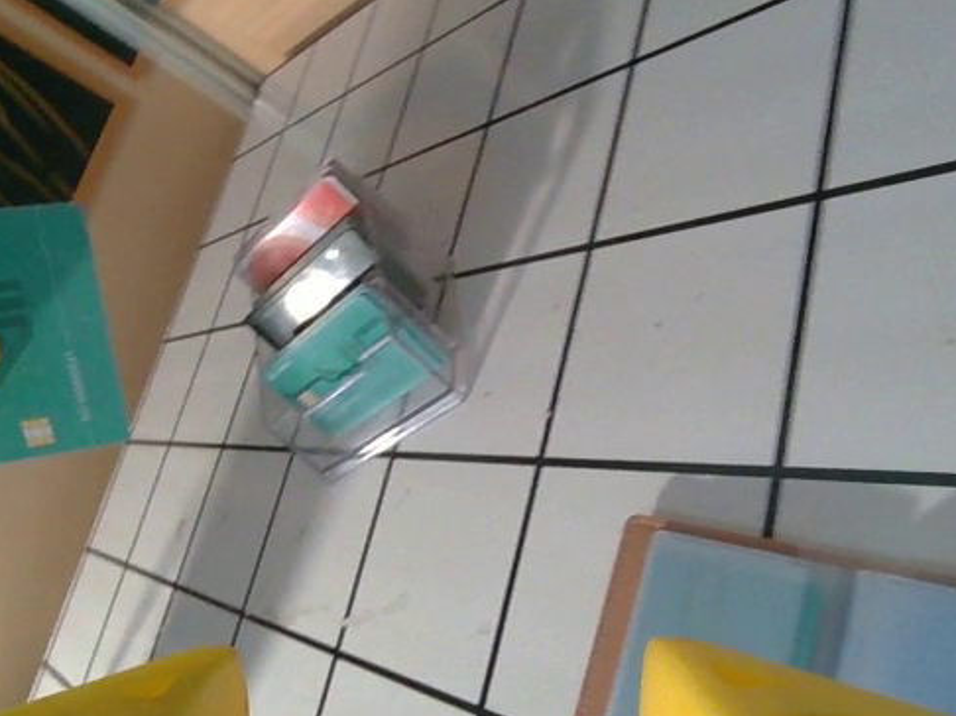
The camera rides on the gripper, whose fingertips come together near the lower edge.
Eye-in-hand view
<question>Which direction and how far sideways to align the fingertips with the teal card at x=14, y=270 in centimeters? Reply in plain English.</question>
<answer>To line the gripper up with the teal card at x=14, y=270, it needs to move 11.8 cm to the left.</answer>
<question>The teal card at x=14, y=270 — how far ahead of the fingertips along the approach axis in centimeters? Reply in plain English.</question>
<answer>The gripper's remaining advance to be level with the teal card at x=14, y=270 is 14.3 cm.</answer>
